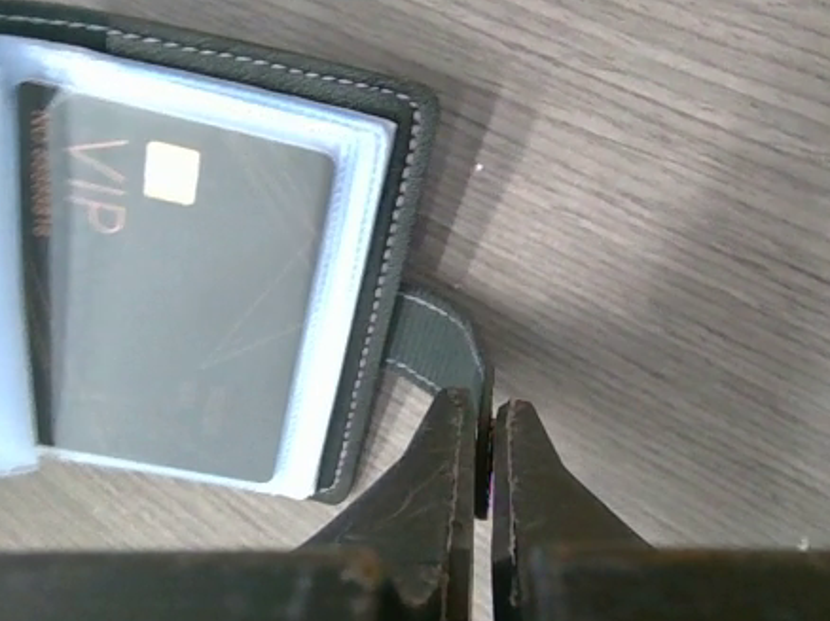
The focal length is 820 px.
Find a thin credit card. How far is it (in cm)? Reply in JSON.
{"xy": [173, 214], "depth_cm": 14.8}
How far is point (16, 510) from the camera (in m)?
0.26
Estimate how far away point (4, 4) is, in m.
0.13
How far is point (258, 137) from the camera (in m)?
0.14
